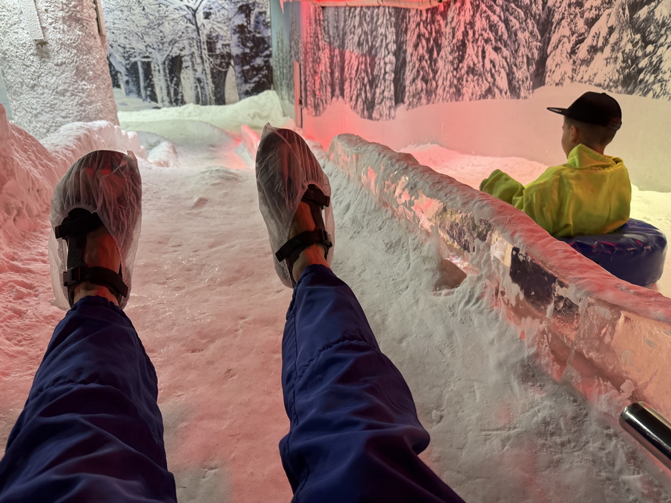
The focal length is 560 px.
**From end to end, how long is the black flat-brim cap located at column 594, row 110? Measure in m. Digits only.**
0.29

